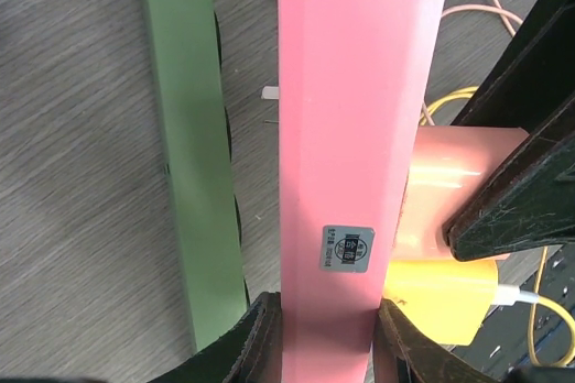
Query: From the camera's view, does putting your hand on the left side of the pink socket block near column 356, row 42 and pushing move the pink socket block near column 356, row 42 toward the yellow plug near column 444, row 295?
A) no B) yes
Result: B)
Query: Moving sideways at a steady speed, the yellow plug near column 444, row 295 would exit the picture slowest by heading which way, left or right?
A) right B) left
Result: B)
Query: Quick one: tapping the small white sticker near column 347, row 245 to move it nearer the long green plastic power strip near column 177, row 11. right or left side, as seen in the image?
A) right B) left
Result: A)
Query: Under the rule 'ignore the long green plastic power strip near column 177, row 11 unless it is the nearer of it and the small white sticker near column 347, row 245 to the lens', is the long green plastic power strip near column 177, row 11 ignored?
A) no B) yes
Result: B)
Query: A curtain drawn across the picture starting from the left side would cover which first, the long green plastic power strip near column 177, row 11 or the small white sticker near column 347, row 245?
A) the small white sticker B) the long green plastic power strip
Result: B)
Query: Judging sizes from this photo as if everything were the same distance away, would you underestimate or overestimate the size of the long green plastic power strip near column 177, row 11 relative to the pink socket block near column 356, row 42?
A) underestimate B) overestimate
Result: A)
